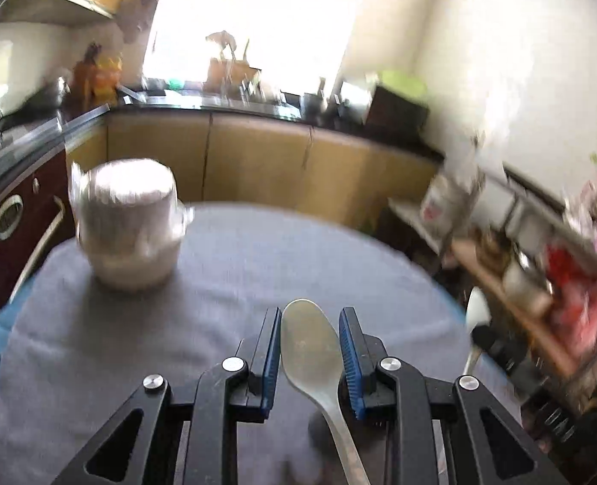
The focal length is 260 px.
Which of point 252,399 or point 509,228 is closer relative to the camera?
point 252,399

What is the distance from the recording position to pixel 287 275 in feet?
1.52

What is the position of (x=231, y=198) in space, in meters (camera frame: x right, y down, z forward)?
(-0.295, -0.194, 1.116)

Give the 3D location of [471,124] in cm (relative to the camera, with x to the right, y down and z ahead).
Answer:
(96.8, -67.4, 114.4)

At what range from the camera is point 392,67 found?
4.884ft

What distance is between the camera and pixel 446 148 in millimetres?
1321

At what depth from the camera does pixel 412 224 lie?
1.16 meters

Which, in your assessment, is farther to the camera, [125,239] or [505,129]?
[505,129]

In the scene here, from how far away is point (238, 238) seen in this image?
0.52 m

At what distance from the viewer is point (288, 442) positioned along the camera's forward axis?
0.23 metres

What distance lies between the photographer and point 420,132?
1496mm

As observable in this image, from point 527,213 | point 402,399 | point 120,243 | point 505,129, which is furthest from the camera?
point 505,129

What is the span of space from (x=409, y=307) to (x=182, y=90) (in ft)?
4.95

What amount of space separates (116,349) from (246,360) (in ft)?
0.94

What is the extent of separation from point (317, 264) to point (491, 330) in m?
0.39

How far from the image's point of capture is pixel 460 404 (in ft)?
0.19

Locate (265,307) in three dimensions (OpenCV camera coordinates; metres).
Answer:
(-0.050, 0.098, 0.388)

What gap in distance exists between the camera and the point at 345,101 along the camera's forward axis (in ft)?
4.50

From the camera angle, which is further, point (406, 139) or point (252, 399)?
point (406, 139)

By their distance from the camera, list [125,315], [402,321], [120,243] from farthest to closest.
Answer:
[402,321], [125,315], [120,243]

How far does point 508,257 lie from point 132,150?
1436 mm

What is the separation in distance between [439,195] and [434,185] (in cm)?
7.0

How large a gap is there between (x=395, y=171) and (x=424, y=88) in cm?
62.4
